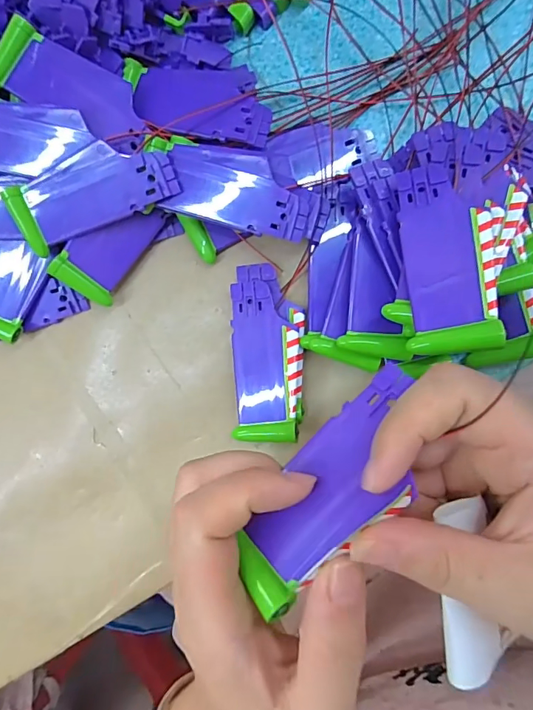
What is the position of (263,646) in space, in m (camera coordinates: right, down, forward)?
(-0.001, 0.098, 0.149)

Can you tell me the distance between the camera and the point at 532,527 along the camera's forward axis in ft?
0.45

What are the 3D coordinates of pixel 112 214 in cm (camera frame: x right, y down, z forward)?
(-8.2, -7.5, 23.8)

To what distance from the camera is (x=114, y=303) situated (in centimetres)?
27.0

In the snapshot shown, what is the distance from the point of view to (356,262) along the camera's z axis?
230 millimetres

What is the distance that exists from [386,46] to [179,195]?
0.14m

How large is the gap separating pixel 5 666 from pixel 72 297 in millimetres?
252

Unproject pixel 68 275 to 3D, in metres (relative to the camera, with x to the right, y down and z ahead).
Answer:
(-0.110, -0.044, 0.248)

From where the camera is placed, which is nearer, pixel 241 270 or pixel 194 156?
pixel 194 156

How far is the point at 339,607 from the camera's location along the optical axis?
0.456ft

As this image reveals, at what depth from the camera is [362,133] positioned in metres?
0.24

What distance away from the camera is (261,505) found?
0.472 ft

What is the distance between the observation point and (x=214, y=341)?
0.27m

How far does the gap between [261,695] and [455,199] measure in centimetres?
20.9

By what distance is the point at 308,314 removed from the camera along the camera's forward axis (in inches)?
9.79

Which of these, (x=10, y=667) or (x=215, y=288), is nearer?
(x=215, y=288)

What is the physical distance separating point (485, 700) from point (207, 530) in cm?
14.9

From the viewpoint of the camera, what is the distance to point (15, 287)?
0.27 meters

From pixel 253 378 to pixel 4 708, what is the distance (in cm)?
66.0

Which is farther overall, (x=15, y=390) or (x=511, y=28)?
(x=15, y=390)

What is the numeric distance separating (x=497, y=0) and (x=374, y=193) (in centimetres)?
12.5
